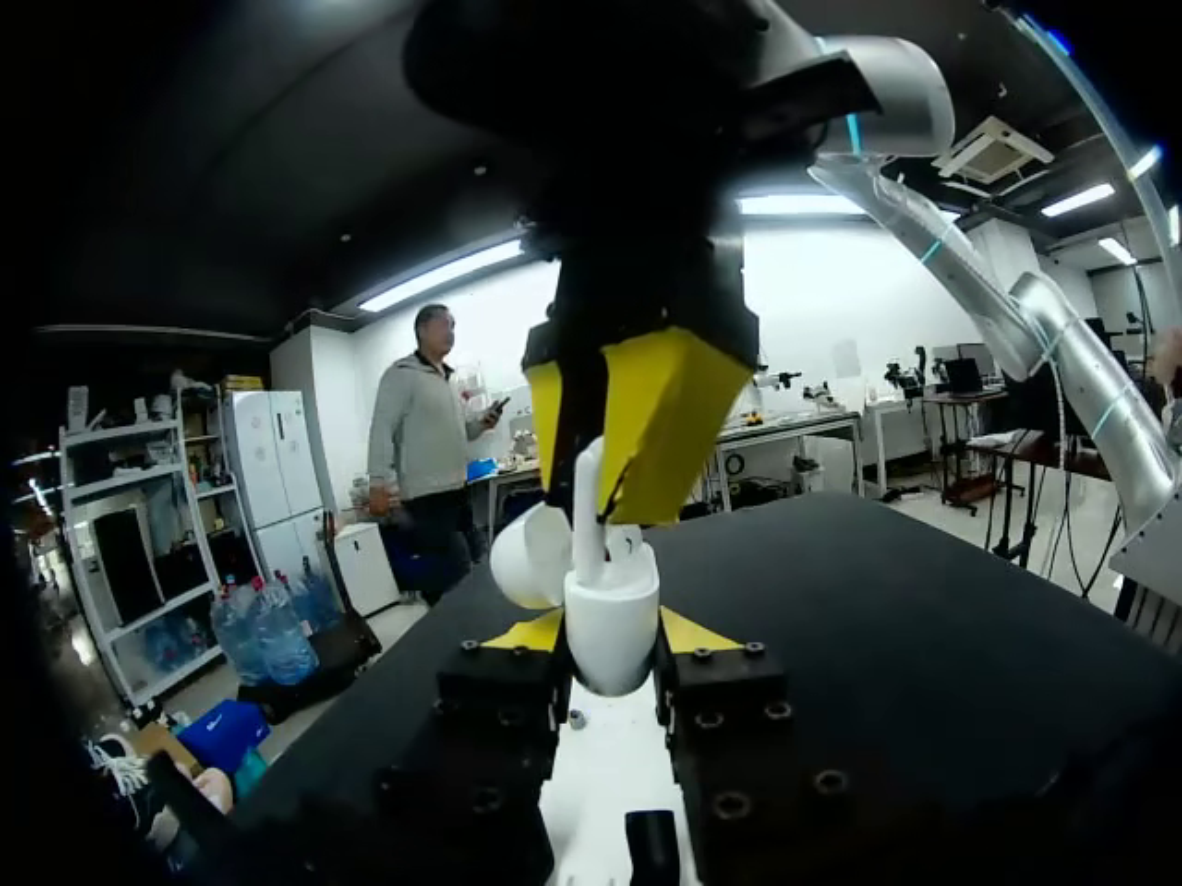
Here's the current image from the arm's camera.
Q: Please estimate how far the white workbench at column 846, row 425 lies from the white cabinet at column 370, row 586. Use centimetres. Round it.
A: 335 cm
